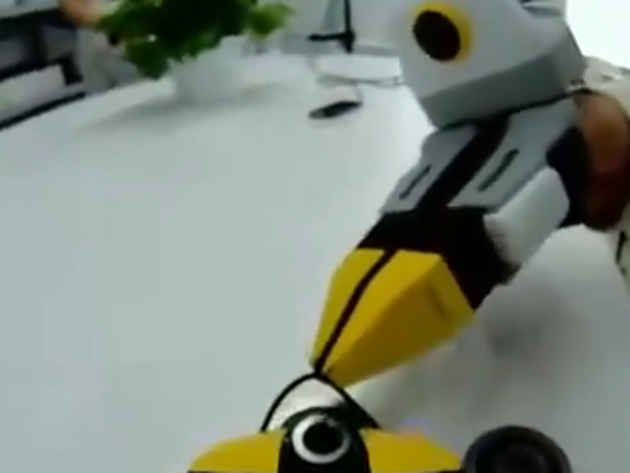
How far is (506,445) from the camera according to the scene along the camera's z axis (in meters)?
0.11

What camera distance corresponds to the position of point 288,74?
106.6cm

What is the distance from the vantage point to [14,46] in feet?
6.11

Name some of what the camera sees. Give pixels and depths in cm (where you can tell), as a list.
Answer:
- wheel (326, 437): 11.7 cm
- potted plant (192, 8): 58.1 cm
- thin black rubber ring (286, 400)

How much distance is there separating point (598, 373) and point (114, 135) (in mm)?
651

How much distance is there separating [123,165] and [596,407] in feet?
1.58

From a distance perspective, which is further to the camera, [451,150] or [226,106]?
[226,106]

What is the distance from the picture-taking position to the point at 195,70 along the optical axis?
0.68 meters

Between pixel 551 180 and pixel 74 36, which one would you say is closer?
pixel 551 180

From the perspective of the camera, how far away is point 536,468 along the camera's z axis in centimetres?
10.1

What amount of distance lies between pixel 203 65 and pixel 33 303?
1.919ft

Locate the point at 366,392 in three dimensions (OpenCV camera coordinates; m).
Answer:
(0.022, 0.066, 0.160)

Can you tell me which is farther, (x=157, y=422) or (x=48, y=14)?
(x=48, y=14)

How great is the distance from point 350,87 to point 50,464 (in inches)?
33.48

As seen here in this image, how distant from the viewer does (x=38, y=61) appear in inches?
82.17

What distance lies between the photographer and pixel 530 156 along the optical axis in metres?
0.12

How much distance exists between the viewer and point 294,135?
494mm

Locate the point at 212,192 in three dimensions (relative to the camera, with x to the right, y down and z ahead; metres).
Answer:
(-0.089, -0.039, 0.344)
